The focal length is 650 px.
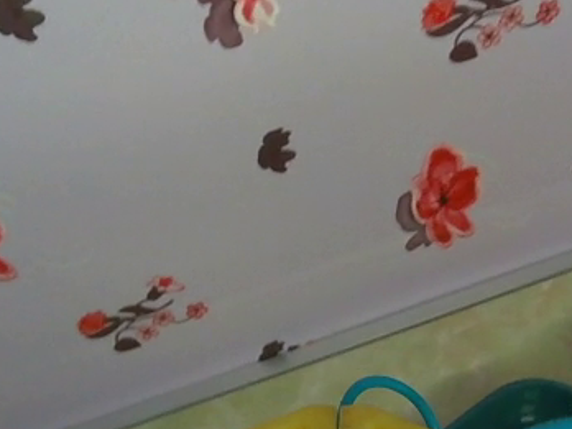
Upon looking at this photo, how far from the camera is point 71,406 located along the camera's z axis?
0.66 meters

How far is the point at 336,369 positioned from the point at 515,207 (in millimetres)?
239

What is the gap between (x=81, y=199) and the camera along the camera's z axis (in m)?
0.53

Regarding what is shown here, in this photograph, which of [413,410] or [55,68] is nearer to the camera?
[55,68]

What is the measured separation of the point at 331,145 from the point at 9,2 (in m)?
0.26

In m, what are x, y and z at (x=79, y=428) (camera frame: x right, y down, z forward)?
(-0.205, 0.213, 0.664)

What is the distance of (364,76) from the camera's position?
0.52m

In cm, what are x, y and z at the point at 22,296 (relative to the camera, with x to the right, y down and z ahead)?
(-22.6, 7.0, 57.2)

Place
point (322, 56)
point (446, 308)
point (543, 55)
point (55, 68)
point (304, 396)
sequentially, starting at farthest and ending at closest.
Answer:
point (446, 308)
point (304, 396)
point (543, 55)
point (322, 56)
point (55, 68)

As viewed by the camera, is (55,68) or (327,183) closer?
(55,68)

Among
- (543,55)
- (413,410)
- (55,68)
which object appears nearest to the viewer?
(55,68)

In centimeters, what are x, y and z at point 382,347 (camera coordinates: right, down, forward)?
(9.5, 13.0, 63.2)

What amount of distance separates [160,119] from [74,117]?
0.06m

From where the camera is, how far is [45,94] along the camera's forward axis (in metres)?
0.47

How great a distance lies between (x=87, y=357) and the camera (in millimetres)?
628

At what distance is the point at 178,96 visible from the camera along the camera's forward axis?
494mm

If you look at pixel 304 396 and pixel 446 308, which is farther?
pixel 446 308

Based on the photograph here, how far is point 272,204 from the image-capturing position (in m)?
0.57

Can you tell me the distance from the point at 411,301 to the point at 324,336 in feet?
0.32

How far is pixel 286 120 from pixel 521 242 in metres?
0.30

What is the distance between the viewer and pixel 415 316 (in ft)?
2.17

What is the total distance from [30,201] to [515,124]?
0.42 metres

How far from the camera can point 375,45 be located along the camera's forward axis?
502 mm
